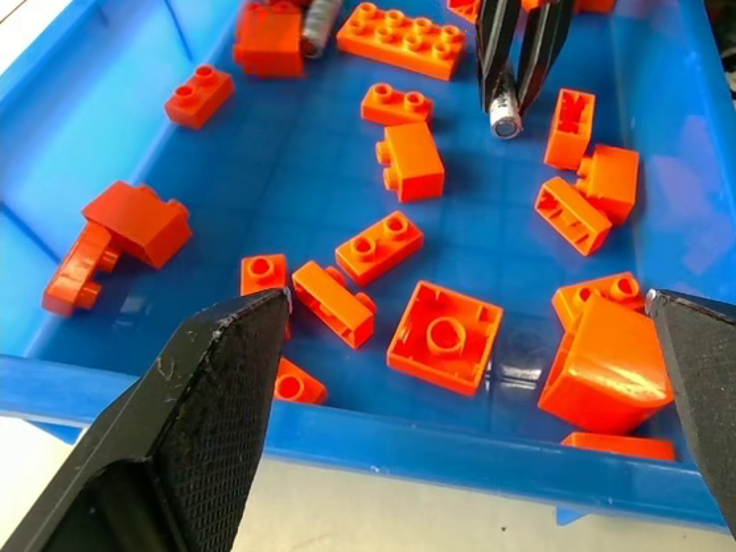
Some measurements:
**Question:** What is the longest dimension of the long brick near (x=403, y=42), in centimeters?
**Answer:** 6.0 cm

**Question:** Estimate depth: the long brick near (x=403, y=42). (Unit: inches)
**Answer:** 10.1 in

